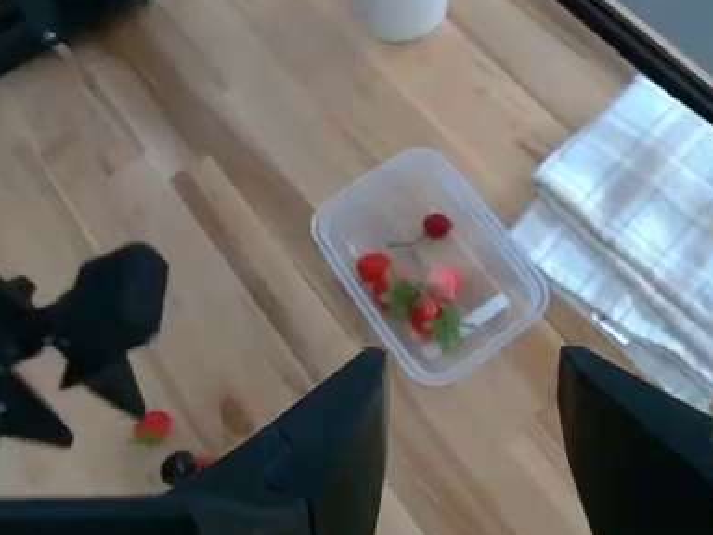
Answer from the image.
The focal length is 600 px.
to reach the red strawberry at [158, 431] the gripper should move how much each direction in its frame
Report lengths in centimetres. Roughly is fine.
=> 22 centimetres to the left, then 23 centimetres down, then 30 centimetres forward.
